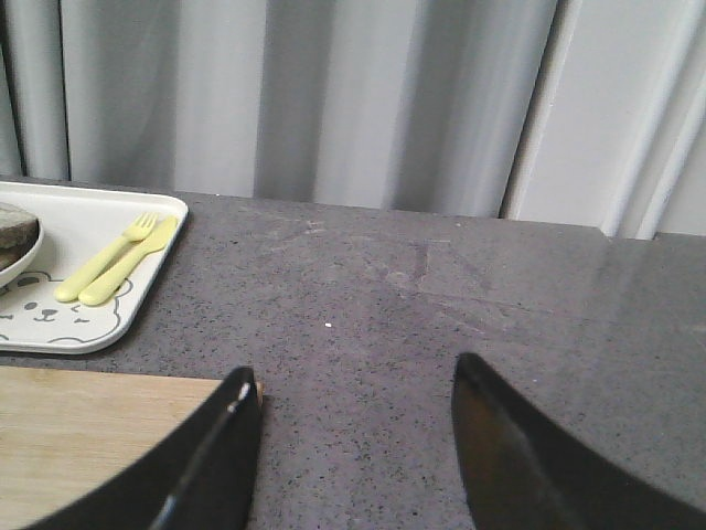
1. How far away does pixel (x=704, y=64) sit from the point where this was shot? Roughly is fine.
Approximately 60 cm.
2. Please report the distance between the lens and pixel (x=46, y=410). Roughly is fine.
Approximately 34 cm.
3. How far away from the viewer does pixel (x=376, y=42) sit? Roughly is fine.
Approximately 62 cm.
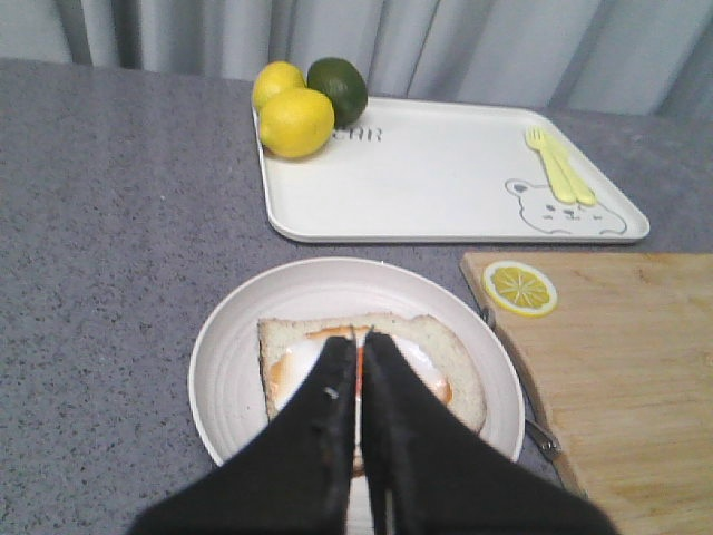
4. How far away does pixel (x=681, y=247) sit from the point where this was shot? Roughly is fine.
Approximately 55 cm.
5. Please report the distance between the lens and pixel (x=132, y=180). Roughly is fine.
Approximately 47 cm.
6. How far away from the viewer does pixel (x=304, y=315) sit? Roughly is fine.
Approximately 38 cm.
